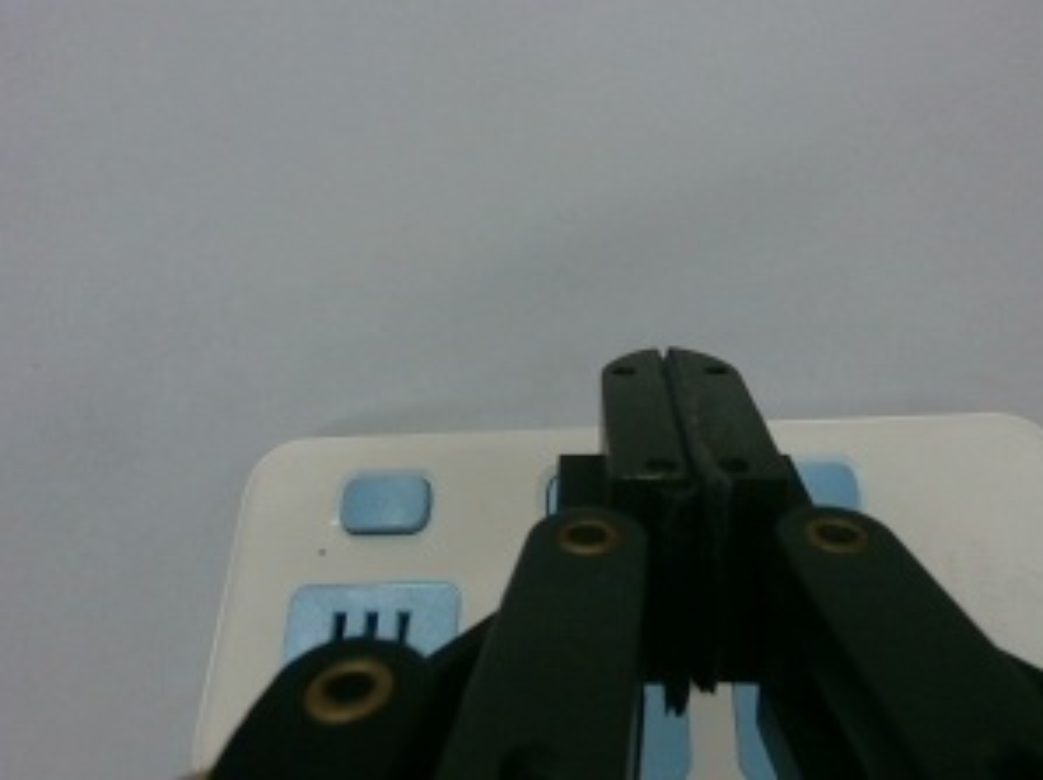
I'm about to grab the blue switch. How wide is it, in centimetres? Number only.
1.3
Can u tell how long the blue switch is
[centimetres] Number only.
1.9
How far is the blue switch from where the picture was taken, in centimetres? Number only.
15.4
